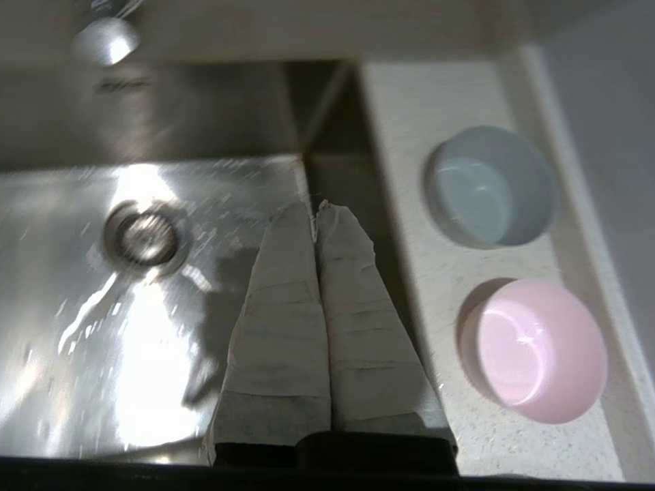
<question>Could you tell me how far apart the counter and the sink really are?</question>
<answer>about 48.1 cm</answer>
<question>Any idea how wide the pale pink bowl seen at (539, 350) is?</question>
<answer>about 11.6 cm</answer>
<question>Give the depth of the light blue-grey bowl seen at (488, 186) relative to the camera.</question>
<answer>about 46.2 cm</answer>
